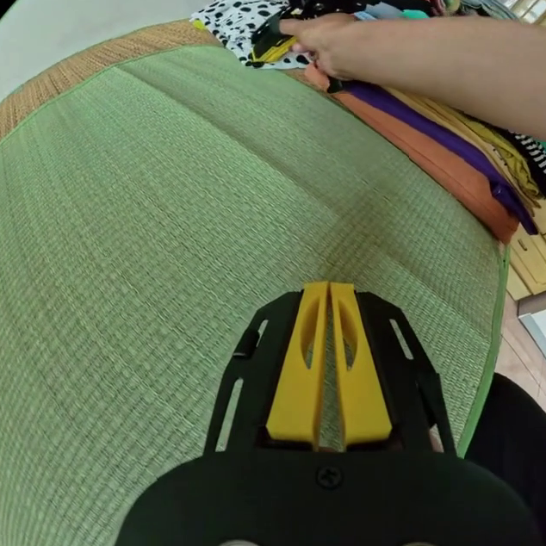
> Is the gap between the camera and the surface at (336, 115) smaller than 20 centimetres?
no
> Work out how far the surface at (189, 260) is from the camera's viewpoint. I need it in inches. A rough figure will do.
8 inches
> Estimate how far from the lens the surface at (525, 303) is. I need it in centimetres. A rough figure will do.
111 centimetres
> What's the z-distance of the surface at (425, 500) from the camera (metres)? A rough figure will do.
0.03 metres
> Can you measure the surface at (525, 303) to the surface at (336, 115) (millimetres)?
1980 millimetres
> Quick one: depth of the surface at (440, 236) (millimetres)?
254 millimetres
